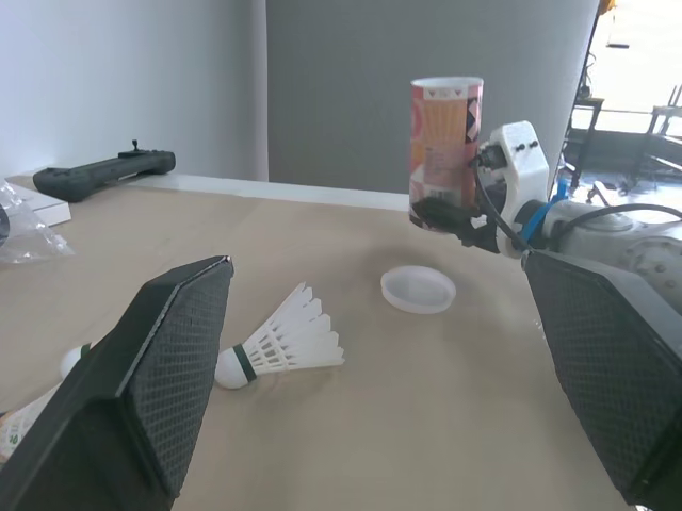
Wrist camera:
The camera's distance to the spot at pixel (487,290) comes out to 16.2 inches.
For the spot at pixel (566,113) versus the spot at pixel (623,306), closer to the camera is the spot at pixel (623,306).
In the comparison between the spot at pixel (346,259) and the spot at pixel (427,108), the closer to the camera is the spot at pixel (427,108).
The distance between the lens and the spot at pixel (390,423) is 10.2 inches.
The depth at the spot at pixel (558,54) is 35.0 inches.
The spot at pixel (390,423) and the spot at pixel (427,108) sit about 11.3 inches from each other.
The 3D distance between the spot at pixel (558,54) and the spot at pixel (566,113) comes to 4.9 inches.
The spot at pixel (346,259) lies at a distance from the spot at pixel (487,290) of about 5.9 inches.
